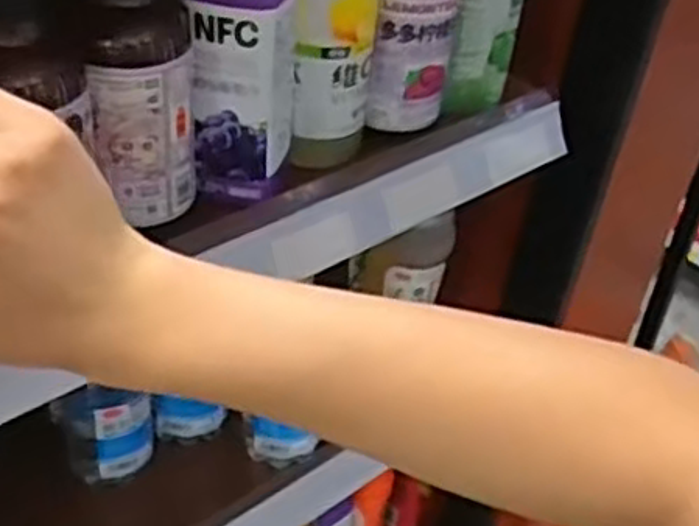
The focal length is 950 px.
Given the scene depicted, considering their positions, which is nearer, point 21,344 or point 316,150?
point 21,344

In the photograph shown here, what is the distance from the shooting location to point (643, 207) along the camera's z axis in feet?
3.54

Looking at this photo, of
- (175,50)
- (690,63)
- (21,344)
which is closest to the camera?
(21,344)

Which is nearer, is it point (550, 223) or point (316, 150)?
point (316, 150)

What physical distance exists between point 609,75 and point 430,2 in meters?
0.21

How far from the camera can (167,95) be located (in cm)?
51.2

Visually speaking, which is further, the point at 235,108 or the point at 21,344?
the point at 235,108

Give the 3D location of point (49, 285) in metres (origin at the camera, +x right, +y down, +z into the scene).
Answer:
(-0.091, 0.007, 0.287)

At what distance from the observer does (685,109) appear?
98.1 centimetres

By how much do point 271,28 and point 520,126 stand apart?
10.62 inches

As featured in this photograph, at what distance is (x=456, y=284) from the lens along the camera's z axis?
93.3 centimetres

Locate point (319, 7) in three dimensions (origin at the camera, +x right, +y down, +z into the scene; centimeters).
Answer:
(-1.8, -15.3, 57.3)

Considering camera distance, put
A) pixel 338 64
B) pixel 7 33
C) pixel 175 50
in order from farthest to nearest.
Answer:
pixel 338 64 > pixel 175 50 > pixel 7 33

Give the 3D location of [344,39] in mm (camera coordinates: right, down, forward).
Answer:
(-3, -137, 587)

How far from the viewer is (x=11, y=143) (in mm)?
280

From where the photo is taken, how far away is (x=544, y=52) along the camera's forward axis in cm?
78.6

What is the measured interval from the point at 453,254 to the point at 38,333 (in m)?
0.66

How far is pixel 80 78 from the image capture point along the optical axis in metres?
0.47

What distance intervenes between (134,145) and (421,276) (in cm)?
42.3

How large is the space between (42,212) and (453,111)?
46.2cm

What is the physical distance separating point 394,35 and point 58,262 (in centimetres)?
38.9

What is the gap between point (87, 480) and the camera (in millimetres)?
794

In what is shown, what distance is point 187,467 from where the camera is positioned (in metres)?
0.85
